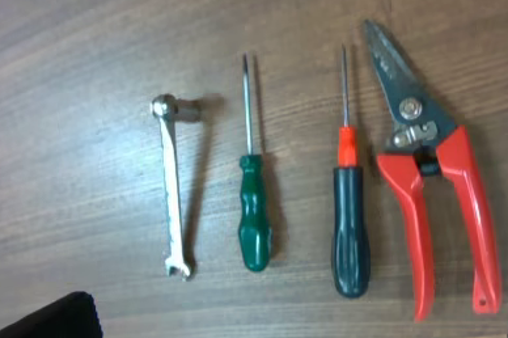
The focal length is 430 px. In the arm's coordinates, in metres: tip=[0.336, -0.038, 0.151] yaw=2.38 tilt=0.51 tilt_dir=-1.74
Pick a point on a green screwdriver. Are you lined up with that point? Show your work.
Green screwdriver: at (253, 231)
Going straight down, the gripper lands at: (387, 217)
Gap right in the picture: about -0.079 m
Gap up in the picture: about -0.010 m
Picture right, in the arm's axes = (cos(yaw), sin(yaw)) = (cos(2.38), sin(2.38)) = (-0.724, 0.690)
Picture up, in the arm's axes = (-sin(yaw), cos(yaw)) = (-0.690, -0.724)
Move = gap right * picture right + gap up * picture up = -0.079 * (-0.724, 0.690) + (-0.010) * (-0.690, -0.724) = (0.064, -0.047) m
Goal = tip + move = (0.336, -0.038) + (0.064, -0.047) = (0.400, -0.085) m
Length of the move = sqrt(0.064^2 + (-0.047)^2) = 0.079 m
Lined up (within 0.02 m)? 0.079 >= 0.02, so no
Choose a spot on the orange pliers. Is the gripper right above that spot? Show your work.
Orange pliers: at (428, 147)
Going straight down, the gripper lands at: (387, 217)
Gap right in the picture: about 0.023 m
Gap up in the picture: about 0.041 m
Picture right, in the arm's axes = (cos(yaw), sin(yaw)) = (cos(2.38), sin(2.38)) = (-0.724, 0.690)
Picture up, in the arm's axes = (-sin(yaw), cos(yaw)) = (-0.690, -0.724)
Move = gap right * picture right + gap up * picture up = 0.023 * (-0.724, 0.690) + 0.041 * (-0.690, -0.724) = (-0.045, -0.014) m
Goal = tip + move = (0.336, -0.038) + (-0.045, -0.014) = (0.291, -0.052) m
Length of the move = sqrt((-0.045)^2 + (-0.014)^2) = 0.047 m
Lined up (within 0.02 m)? 0.047 >= 0.02, so no
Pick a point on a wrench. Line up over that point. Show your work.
Wrench: at (172, 109)
Going straight down, the gripper lands at: (387, 217)
Gap right in the picture: about -0.131 m
Gap up in the picture: about 0.063 m
Picture right, in the arm's axes = (cos(yaw), sin(yaw)) = (cos(2.38), sin(2.38)) = (-0.724, 0.690)
Picture up, in the arm's axes = (-sin(yaw), cos(yaw)) = (-0.690, -0.724)
Move = gap right * picture right + gap up * picture up = -0.131 * (-0.724, 0.690) + 0.063 * (-0.690, -0.724) = (0.051, -0.136) m
Goal = tip + move = (0.336, -0.038) + (0.051, -0.136) = (0.387, -0.174) m
Length of the move = sqrt(0.051^2 + (-0.136)^2) = 0.145 m
Lined up to begin with (within 0.02 m)? 0.145 >= 0.02, so no
